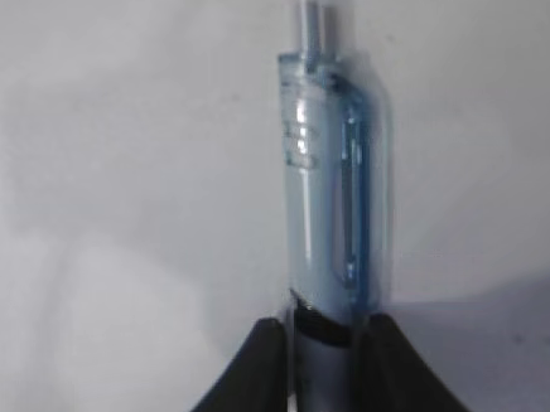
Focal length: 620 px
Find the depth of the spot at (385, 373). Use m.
0.092 metres.

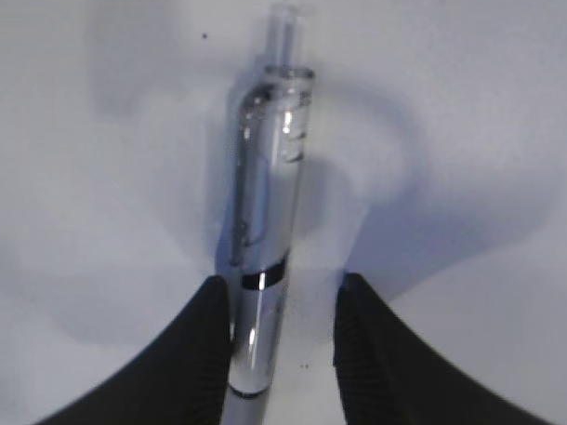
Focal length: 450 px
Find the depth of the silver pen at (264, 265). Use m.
0.108 metres.

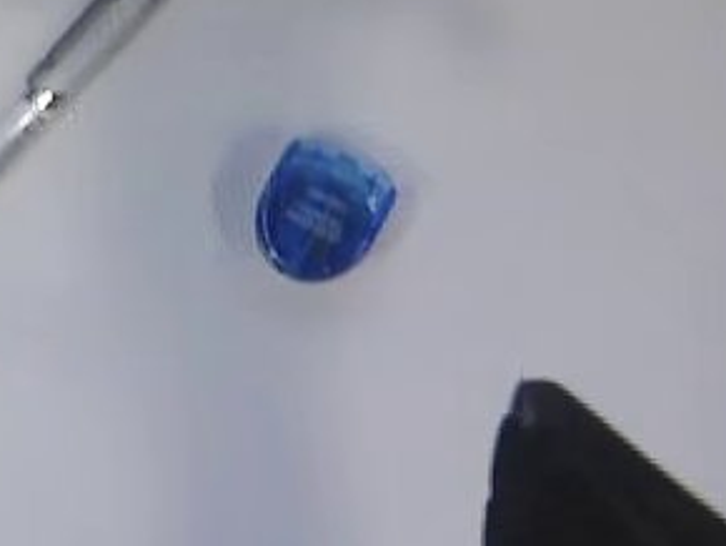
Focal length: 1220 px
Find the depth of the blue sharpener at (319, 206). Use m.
0.358 metres.

